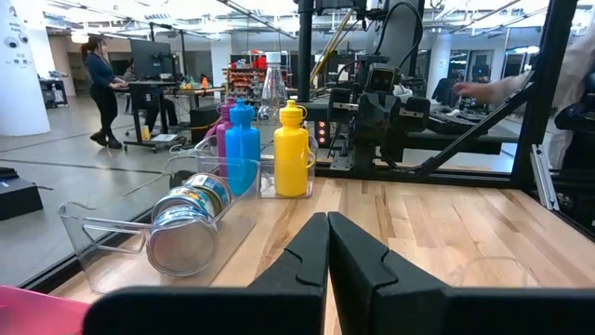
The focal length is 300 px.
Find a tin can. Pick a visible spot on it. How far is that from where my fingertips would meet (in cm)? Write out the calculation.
Where the fingertips would meet: pixel (328, 222), depth ≈ 11.0 cm
Tin can: pixel (182, 238), depth ≈ 36.3 cm
Forward = object depth − fingertip depth = 36.3 − 11.0 = 25.3 cm
Right of the fingertips ≈ -15.2 cm
Down from the fingertips ≈ 6.4 cm
Distance = √(forward² + right² + down²) = √(25.3² + (-15.2)² + 6.4²) = 30.2 cm
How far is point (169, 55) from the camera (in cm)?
462.3
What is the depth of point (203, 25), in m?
4.984
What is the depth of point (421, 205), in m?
0.605
